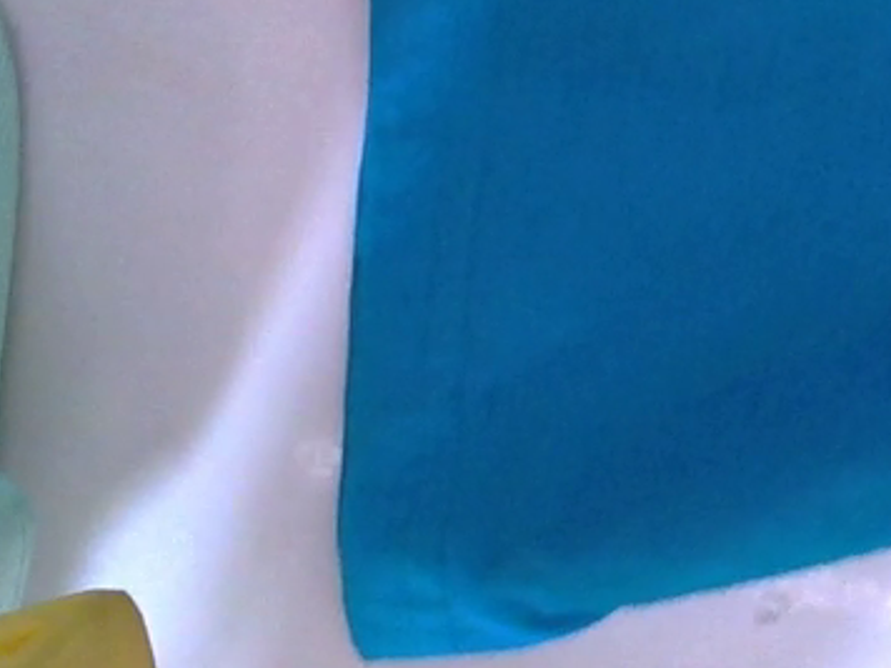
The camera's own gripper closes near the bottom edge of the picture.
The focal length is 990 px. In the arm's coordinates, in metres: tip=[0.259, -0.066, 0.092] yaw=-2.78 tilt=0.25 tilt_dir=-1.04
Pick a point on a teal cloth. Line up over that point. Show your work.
Teal cloth: at (847, 176)
Going straight down, the gripper lands at: (567, 388)
Gap right in the picture ≈ 0.044 m
Gap up in the picture ≈ 0.036 m
Picture right, in the arm's axes = (cos(yaw), sin(yaw)) = (cos(-2.78), sin(-2.78)) = (-0.935, -0.354)
Picture up, in the arm's axes = (-sin(yaw), cos(yaw)) = (0.354, -0.935)
Move = gap right × picture right + gap up × picture up = 0.044 × (-0.935, -0.354) + 0.036 × (0.354, -0.935) = (-0.028, -0.049) m
New position = tip + move = (0.259, -0.066) + (-0.028, -0.049) = (0.231, -0.115) m
Distance to move = √((-0.028)² + (-0.049)²) = 0.056 m
Lined up before the move (within 0.02 m)? 0.056 ≥ 0.02, so no
